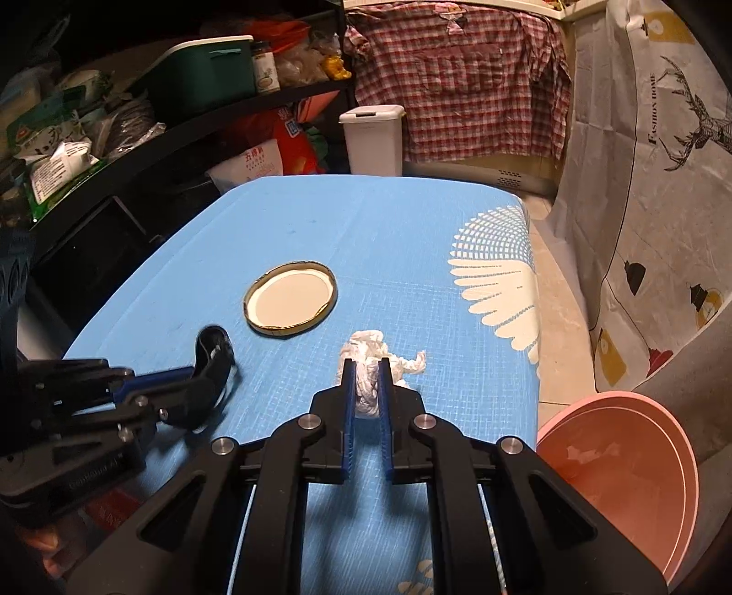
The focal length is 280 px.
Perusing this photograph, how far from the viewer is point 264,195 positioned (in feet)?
1.269

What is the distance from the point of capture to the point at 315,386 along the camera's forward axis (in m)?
0.167

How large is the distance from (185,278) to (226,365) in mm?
169

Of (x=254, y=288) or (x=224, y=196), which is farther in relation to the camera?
(x=224, y=196)

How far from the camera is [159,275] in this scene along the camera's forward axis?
274 mm

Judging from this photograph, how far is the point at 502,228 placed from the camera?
0.888ft

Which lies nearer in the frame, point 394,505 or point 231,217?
point 394,505

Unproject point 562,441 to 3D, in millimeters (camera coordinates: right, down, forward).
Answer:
(177, 127, 183)

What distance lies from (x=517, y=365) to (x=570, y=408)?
0.070m

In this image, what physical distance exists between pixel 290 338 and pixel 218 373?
0.062 m

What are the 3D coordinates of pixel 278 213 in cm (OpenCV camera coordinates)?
(-11.2, -11.0, 33.6)

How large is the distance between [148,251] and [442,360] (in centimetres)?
56.1

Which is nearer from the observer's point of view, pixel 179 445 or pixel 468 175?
pixel 179 445

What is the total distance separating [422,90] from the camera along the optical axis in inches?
31.35

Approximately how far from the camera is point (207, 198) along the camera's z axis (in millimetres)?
504

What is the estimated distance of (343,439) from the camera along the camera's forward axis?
7.3cm

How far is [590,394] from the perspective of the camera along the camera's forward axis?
40.8 cm
